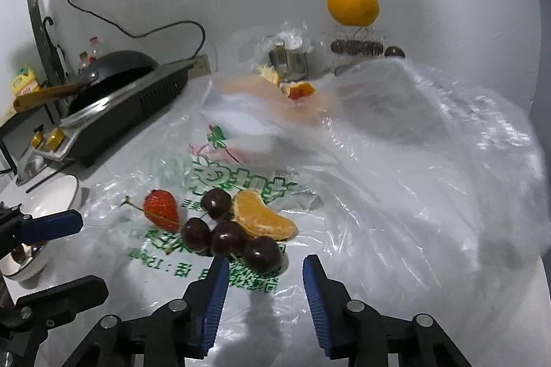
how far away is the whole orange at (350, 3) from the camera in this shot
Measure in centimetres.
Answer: 27.6 centimetres
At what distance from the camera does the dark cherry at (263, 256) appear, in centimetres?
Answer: 15.4 centimetres
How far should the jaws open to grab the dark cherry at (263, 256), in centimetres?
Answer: 2.6 centimetres
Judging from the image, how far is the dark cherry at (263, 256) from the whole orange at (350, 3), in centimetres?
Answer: 41.0 centimetres
